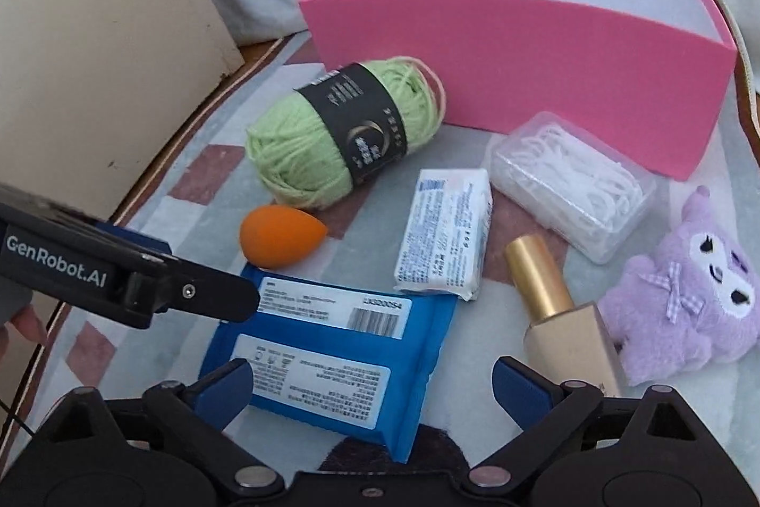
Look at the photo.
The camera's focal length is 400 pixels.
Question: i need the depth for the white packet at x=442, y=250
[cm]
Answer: I'd estimate 20.0 cm.

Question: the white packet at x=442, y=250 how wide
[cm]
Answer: It's about 4.5 cm across.

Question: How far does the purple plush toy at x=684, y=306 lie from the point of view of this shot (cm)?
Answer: It's about 13.8 cm away.

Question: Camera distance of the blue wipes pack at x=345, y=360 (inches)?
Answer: 7.4 in or so.

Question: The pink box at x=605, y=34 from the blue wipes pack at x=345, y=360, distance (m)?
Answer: roughly 0.222 m

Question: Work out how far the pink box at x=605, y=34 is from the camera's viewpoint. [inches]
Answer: It's about 6.1 in away.

